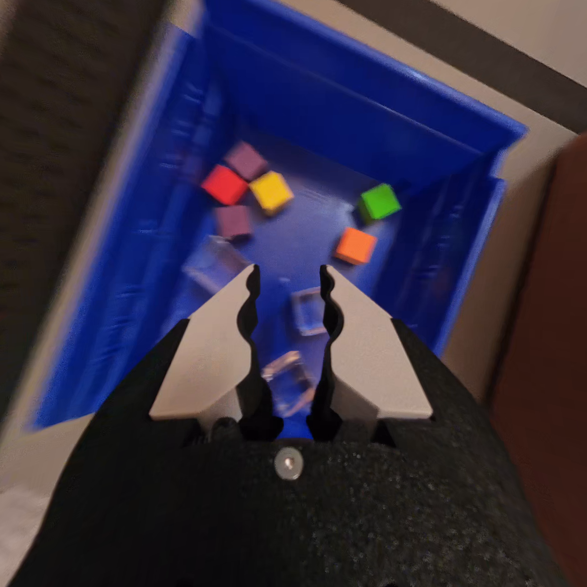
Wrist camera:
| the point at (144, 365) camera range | 8 centimetres |
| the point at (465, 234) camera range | 16 centimetres |
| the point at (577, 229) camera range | 21 centimetres |
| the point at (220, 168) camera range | 21 centimetres |
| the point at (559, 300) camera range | 21 centimetres |
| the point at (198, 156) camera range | 19 centimetres |
